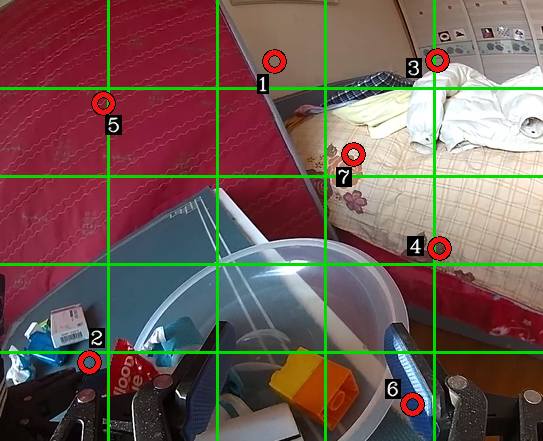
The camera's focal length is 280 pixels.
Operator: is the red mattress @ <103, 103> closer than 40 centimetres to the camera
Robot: Nope.
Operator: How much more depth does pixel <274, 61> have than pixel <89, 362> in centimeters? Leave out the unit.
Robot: 144.1
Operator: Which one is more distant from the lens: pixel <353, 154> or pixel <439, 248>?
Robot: pixel <353, 154>
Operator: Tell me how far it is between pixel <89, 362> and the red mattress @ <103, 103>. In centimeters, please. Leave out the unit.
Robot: 70.1
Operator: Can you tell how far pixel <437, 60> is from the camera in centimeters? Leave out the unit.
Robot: 249.4
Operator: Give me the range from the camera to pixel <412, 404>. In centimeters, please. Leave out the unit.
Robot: 6.6
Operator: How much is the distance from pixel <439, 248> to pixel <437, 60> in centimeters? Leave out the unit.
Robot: 303.3
